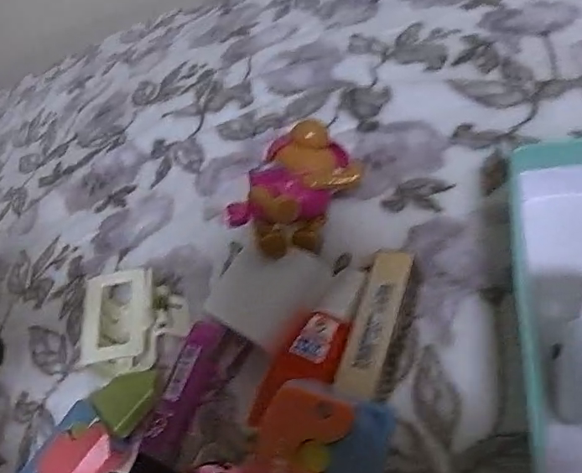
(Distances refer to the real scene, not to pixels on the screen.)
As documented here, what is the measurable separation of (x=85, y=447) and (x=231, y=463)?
7.1 centimetres

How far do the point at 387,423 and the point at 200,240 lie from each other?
0.167 metres

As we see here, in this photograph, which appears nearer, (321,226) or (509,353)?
(509,353)

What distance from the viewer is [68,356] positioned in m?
0.275

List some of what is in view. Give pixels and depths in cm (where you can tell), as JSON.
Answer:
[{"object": "orange tube", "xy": [304, 361], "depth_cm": 18.9}, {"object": "cream stick", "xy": [380, 323], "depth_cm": 18.4}, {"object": "teal-rimmed box", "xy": [531, 407]}]

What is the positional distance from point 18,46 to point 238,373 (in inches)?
28.50

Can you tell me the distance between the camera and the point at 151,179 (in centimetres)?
34.5

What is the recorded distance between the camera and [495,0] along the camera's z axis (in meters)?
0.324

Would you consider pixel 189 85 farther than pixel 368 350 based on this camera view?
Yes

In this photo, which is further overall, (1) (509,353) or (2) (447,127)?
(2) (447,127)

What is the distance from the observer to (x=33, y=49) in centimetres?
68.9

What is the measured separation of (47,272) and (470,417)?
0.293m

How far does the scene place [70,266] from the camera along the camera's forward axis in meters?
0.325

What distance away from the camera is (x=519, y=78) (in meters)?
0.262

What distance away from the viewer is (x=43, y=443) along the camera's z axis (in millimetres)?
222

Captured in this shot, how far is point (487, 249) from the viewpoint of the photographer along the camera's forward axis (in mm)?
206

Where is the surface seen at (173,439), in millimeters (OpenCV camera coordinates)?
(-51, 83, 201)

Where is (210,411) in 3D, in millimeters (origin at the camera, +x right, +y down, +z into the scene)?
(-36, 74, 213)
